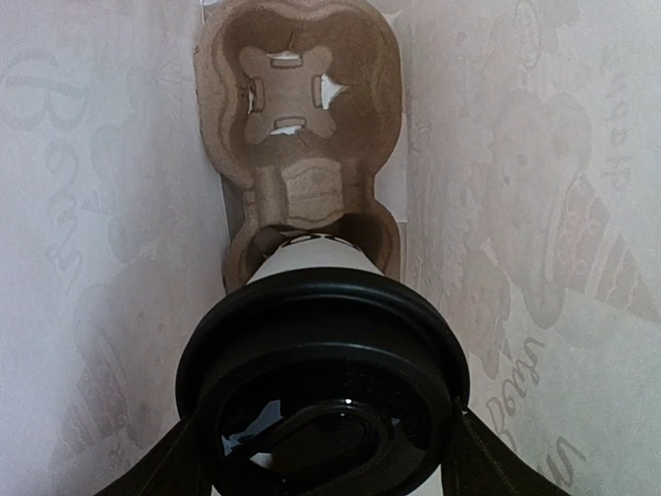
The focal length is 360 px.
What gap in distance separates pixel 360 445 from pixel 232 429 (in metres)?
0.033

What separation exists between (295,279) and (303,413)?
3.2 cm

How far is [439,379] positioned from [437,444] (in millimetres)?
21

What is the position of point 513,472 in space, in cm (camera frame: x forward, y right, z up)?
(5.7, 4.0, -4.7)

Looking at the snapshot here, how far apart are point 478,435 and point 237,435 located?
0.196 ft

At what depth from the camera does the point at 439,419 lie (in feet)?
0.259

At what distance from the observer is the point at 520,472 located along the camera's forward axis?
2.21 inches

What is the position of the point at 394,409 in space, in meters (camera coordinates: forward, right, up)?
(0.079, 0.017, -0.040)

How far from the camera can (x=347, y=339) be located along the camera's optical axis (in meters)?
0.074

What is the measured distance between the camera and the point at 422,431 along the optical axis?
0.264 ft

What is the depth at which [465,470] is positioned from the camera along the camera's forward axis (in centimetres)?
7.2

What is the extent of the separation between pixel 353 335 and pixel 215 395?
36 mm

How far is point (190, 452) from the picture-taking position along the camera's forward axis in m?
0.075

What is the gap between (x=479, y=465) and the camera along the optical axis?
66 mm

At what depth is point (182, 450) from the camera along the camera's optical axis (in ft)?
0.233

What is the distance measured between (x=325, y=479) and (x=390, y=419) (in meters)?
0.026

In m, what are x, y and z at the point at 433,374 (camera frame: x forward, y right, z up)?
(0.077, 0.026, -0.030)

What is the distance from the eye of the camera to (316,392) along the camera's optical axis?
7.8 centimetres
